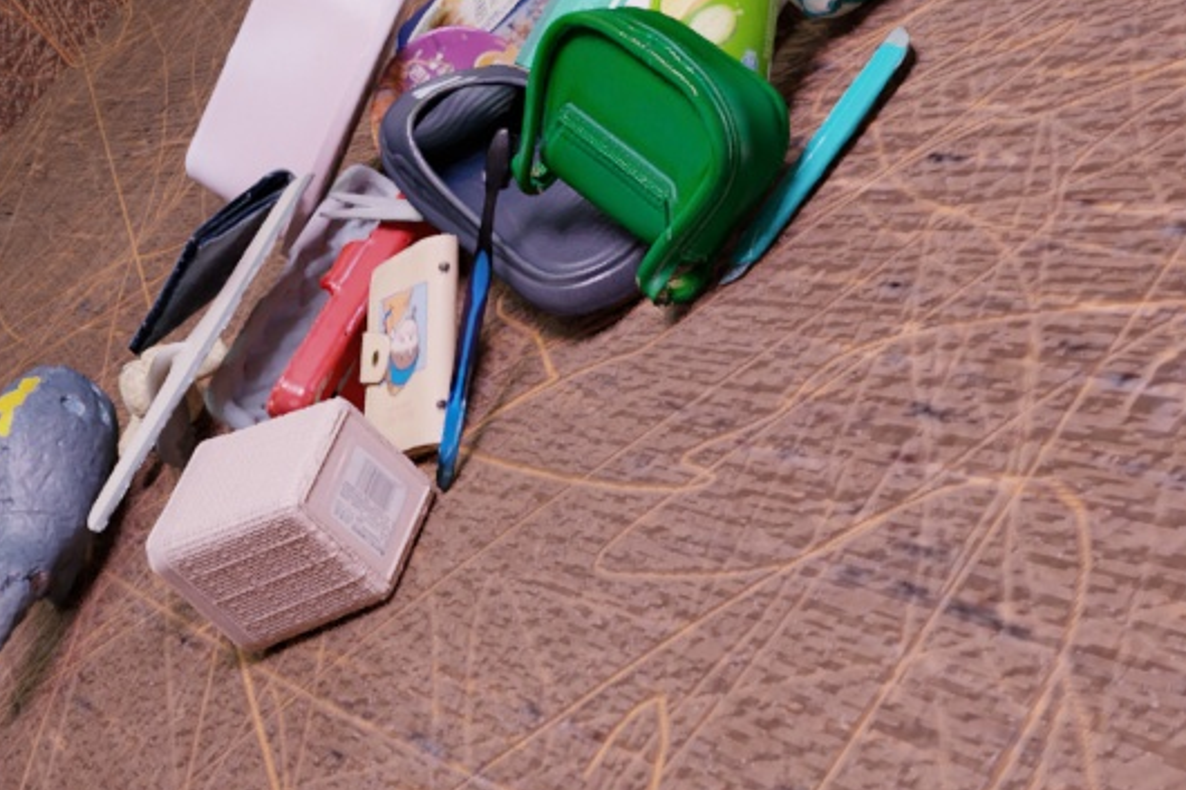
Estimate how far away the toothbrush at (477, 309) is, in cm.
105.8
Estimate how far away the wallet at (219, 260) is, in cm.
123.7
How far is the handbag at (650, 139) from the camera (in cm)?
100.3
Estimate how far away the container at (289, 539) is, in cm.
105.5
